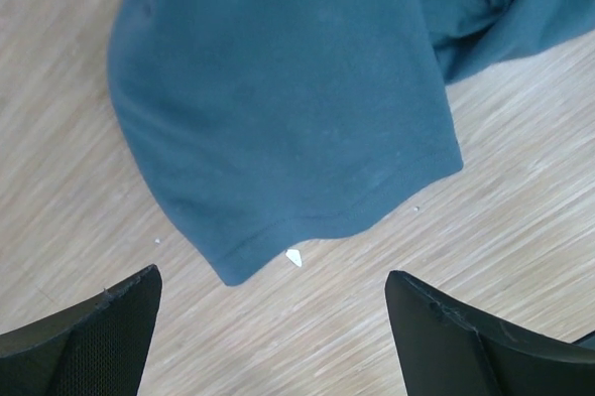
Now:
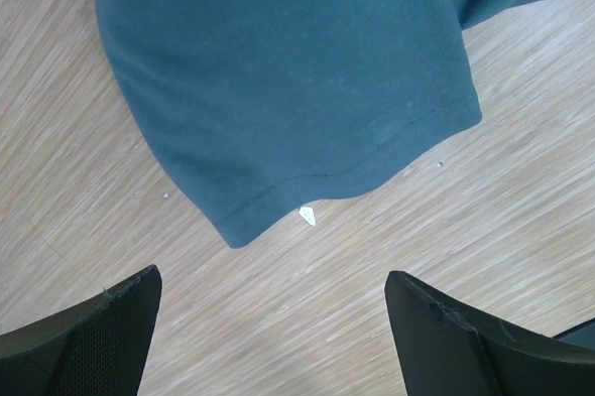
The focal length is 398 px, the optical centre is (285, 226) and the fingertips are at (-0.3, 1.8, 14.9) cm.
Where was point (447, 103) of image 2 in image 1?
[432, 152]
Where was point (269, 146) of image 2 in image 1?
[265, 191]
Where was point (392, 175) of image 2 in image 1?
[380, 218]
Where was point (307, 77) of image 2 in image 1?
[304, 128]
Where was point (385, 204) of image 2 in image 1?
[367, 245]
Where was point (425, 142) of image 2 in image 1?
[411, 187]
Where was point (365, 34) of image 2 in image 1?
[358, 92]
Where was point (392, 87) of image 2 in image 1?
[382, 138]
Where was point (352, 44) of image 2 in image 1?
[346, 100]
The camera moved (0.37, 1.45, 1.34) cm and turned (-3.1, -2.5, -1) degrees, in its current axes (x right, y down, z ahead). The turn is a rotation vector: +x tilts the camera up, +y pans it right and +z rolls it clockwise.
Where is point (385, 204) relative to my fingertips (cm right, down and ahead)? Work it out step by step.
In image 1: (367, 245)
Lens distortion: small
With the camera's turn undone = (367, 245) rotated by (3.1, 2.5, 1) degrees = (385, 225)
Parallax in y = 225 − 204 = 21 px
Pixels from centre = 225 − 226 = -1 px
Depth = (focal length × move down − pixels from centre × move ahead) / parallax = (398 × 1.45 − (-1) × 1.34) / 21 = (577.1 − (-1.34)) / 21 = 578.44 / 21 = 27.5 cm
Right of the camera = (x − centre x) × depth / focal length = (385 − 285) × 27.5 / 398 = 6.9 cm
Down from the camera = (y − centre y) × depth / focal length = (204 − 226) × 27.5 / 398 = -1.5 cm
Offset = (right, down, depth) − fingertips = (6.9, -1.5, 27.5) − (-0.3, 1.8, 14.9) = (7.2, -3.3, 12.6) cm
Between the fingers? no
